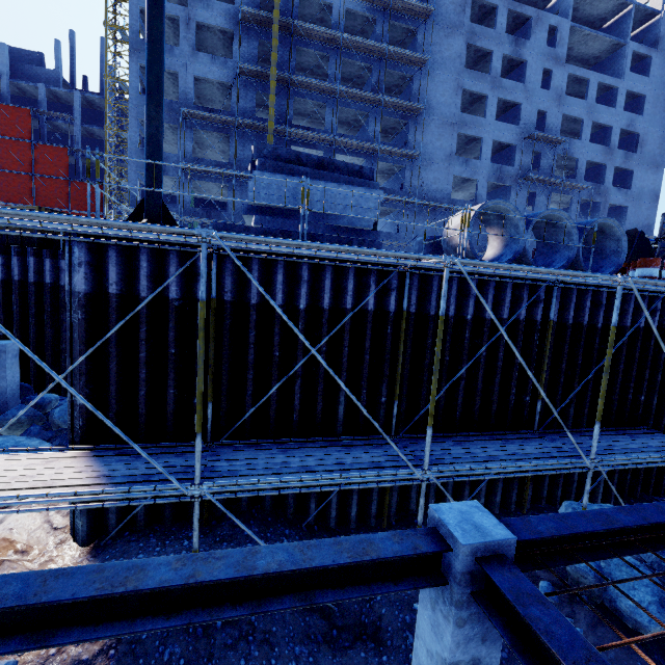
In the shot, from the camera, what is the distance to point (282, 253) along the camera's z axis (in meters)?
6.57

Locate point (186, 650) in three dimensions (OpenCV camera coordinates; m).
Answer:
(-2.16, 4.71, 4.91)

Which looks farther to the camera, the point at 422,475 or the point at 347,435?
the point at 347,435

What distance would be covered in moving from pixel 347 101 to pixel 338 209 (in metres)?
25.5

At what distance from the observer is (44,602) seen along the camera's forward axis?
2416 mm

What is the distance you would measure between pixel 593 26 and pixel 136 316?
58722 mm

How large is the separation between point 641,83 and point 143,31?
5076 centimetres

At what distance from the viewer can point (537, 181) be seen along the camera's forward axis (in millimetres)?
34438

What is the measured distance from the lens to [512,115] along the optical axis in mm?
35344

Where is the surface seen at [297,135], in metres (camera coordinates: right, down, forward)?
(-2.96, -16.74, 28.27)

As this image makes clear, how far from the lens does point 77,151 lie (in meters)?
44.5

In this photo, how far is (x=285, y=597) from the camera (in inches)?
117

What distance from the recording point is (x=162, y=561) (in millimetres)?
2844

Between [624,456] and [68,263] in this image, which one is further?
[624,456]

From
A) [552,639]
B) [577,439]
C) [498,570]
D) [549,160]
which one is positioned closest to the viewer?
[552,639]

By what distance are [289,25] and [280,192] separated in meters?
26.8

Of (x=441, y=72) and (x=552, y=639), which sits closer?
(x=552, y=639)

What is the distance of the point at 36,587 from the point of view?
8.29 feet

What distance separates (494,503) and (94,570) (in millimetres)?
9077

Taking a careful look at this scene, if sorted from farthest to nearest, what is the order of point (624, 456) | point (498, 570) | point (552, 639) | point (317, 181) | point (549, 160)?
point (549, 160) > point (317, 181) > point (624, 456) > point (498, 570) > point (552, 639)

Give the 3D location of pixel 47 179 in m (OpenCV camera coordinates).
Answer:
(-37.02, -19.89, 43.16)

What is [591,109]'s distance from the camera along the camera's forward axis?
35656mm

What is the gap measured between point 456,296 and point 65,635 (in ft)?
26.0
